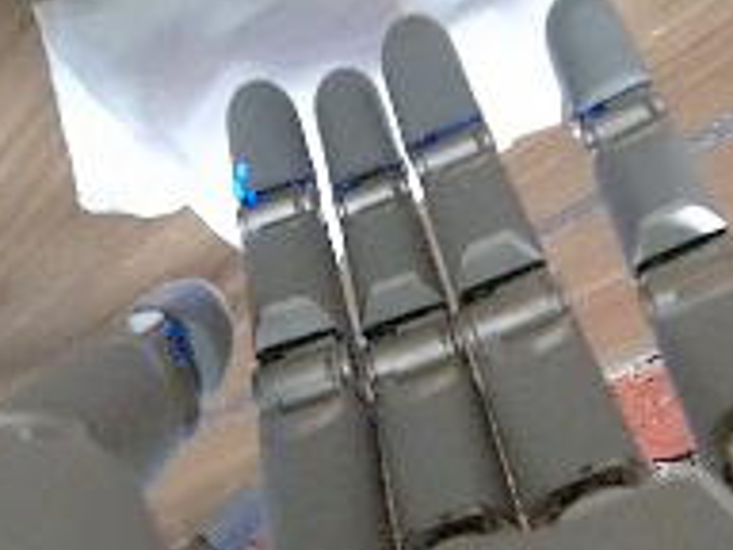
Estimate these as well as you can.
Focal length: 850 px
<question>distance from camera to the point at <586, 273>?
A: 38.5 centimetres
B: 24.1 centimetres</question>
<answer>A</answer>
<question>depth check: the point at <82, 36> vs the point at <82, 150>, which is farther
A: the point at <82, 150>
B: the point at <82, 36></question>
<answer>A</answer>
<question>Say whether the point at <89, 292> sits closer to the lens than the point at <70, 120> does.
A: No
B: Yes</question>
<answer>A</answer>
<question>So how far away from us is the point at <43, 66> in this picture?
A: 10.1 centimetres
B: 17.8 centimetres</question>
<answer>B</answer>
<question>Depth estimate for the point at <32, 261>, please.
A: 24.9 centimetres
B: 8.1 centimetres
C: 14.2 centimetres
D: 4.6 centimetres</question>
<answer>A</answer>
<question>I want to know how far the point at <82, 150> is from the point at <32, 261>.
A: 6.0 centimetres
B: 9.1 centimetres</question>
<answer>A</answer>
